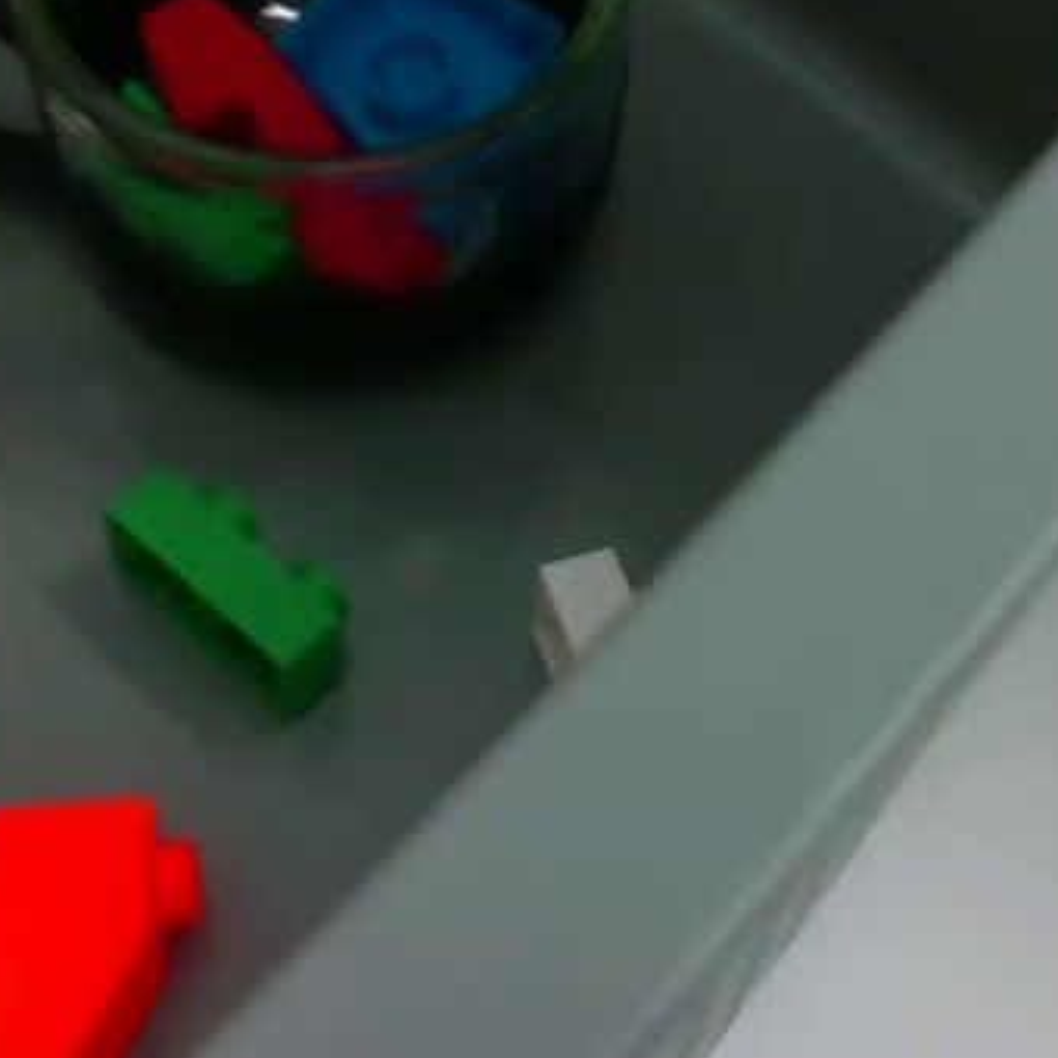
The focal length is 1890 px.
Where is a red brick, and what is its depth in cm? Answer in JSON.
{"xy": [57, 947], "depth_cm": 18.8}
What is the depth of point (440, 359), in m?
0.24
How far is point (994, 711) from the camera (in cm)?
23.8
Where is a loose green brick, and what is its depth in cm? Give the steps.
Pixel: (231, 592)
Opposite edges: (132, 488), (340, 675)
Size in the image = √((340 − 132)² + (675 − 488)²) = 280 px
Actual size ≈ 3.2 cm
Distance from the camera = focal length × actual size / size in the image = 1890 × 3.2 / 280 = 21.6 cm
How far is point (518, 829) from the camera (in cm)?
6.4
